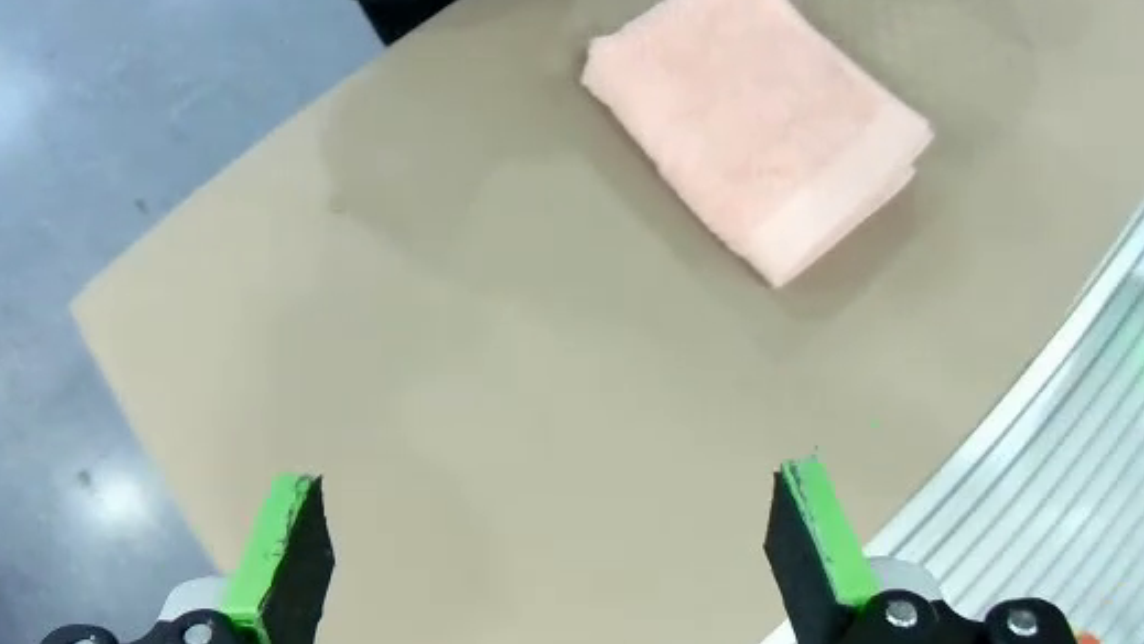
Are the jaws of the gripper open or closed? The jaws of the gripper are open.
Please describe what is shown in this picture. The picture shows a pale pink cloth on a tan surface, with the two green and black jaws of a gripper in the foreground, a ridged whitish object at the right and a grey floor at the left.
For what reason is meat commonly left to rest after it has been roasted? It is left to rest so that it retains more of its juices when it is carved.
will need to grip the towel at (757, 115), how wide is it Somewhere near 9.6 in.
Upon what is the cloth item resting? It is resting on a flat tan surface.
